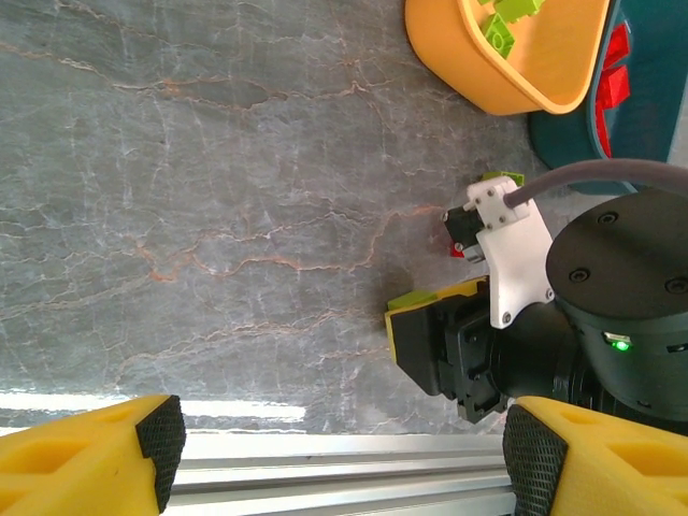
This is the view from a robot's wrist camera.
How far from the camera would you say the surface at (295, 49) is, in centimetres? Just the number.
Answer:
26.4
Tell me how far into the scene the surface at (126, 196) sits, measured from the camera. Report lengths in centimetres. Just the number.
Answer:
21.7
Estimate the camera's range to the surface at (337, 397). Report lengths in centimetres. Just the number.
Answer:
30.0
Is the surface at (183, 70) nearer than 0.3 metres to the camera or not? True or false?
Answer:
true
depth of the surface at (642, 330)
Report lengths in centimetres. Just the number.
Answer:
12.2
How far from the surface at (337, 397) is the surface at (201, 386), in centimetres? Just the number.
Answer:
9.8
